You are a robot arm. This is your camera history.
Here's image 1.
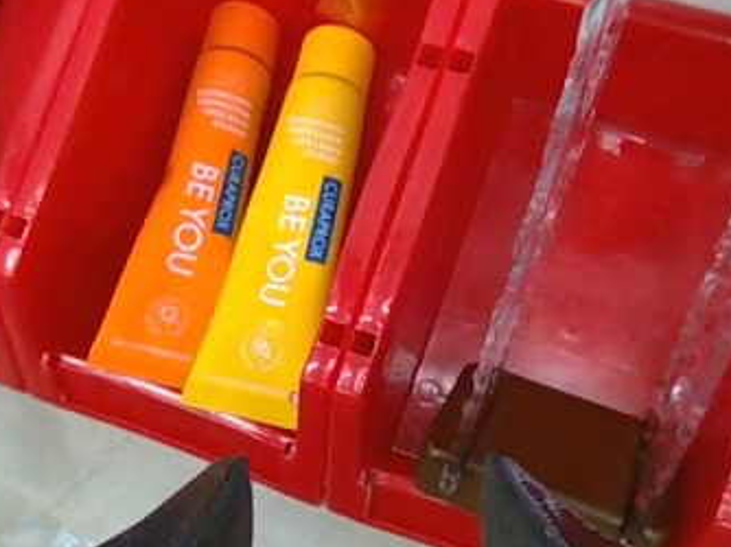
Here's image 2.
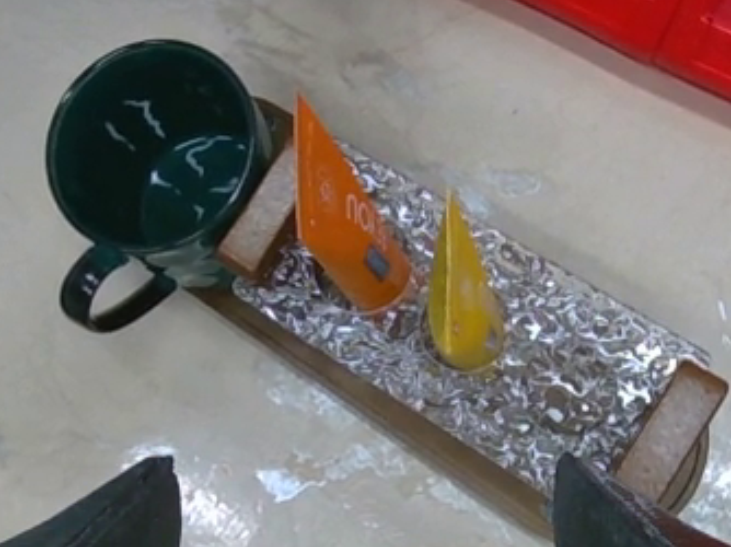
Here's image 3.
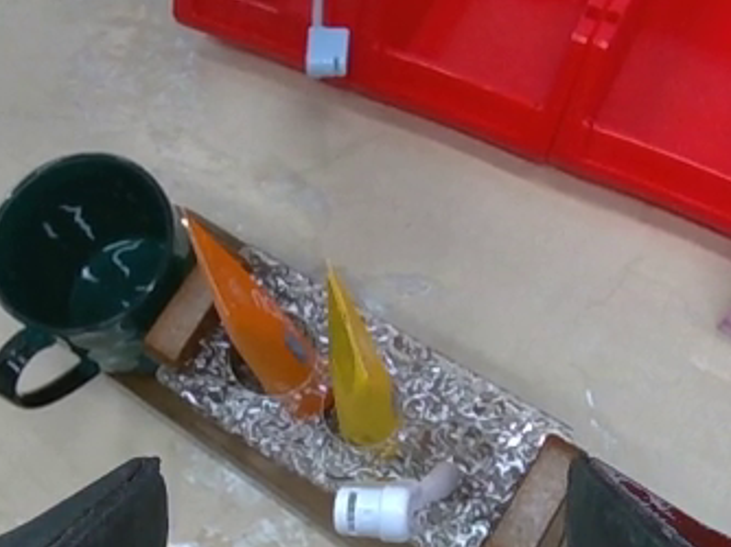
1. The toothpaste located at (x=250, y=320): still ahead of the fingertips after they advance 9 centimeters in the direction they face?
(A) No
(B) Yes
B
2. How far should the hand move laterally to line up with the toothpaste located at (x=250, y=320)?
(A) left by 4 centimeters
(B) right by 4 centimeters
A
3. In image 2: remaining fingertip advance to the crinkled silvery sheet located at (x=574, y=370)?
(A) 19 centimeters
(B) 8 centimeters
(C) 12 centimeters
C
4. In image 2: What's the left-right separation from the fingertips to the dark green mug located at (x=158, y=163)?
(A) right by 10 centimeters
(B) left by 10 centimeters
B
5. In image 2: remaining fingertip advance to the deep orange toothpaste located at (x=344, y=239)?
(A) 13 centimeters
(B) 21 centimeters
A
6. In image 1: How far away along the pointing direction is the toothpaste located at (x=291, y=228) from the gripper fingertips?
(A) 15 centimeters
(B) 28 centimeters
A
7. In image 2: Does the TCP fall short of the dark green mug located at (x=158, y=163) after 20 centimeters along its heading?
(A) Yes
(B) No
A
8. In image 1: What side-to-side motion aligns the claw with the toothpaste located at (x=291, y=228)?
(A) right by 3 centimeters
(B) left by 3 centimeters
B
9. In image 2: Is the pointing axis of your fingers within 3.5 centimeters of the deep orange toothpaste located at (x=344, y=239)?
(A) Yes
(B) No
B
